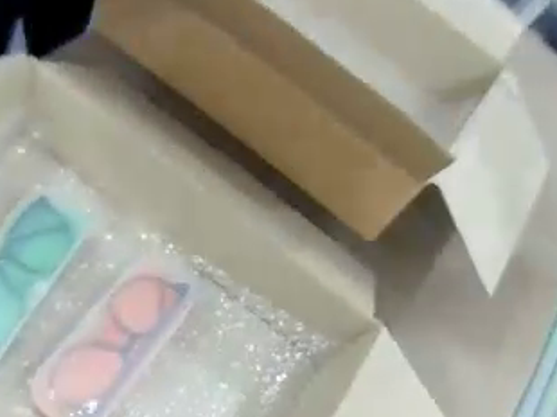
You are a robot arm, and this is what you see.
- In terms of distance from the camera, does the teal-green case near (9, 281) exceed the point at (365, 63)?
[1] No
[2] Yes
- 1
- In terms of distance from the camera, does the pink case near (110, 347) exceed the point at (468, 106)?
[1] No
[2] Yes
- 1
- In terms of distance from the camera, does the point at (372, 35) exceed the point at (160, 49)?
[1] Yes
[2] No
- 1
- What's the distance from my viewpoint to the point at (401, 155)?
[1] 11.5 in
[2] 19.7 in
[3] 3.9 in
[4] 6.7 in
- 2
